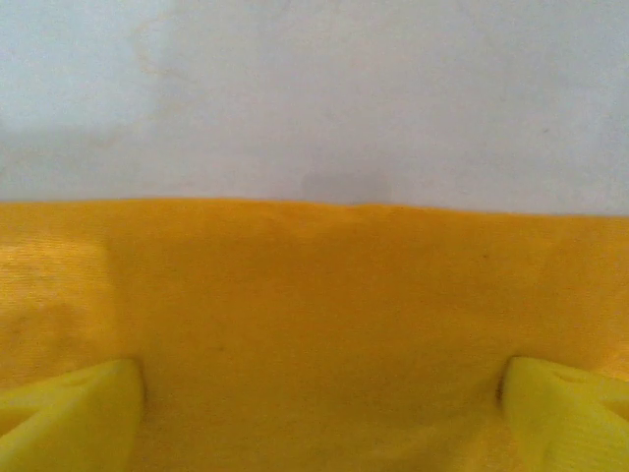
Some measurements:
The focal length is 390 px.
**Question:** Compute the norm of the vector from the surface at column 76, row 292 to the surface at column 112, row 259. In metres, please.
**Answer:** 0.013 metres

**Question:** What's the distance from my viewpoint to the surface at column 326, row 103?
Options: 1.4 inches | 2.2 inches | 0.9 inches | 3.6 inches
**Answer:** 3.6 inches

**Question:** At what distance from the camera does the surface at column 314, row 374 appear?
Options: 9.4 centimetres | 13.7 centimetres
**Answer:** 9.4 centimetres

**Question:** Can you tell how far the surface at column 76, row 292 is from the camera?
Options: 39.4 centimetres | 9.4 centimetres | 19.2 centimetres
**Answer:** 9.4 centimetres

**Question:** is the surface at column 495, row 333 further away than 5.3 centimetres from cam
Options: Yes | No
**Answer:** Yes

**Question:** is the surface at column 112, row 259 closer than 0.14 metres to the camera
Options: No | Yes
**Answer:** Yes

